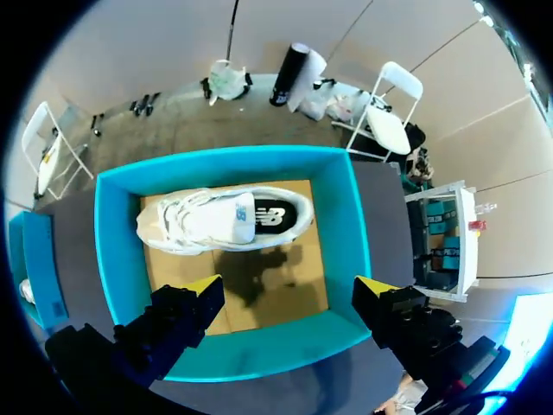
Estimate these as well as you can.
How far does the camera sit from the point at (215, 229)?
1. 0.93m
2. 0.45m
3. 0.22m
3
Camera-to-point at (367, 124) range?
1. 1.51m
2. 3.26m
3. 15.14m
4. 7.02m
1
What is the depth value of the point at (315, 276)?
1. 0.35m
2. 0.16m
1
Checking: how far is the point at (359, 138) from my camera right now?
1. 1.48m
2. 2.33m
1
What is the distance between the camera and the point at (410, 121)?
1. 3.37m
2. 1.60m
2
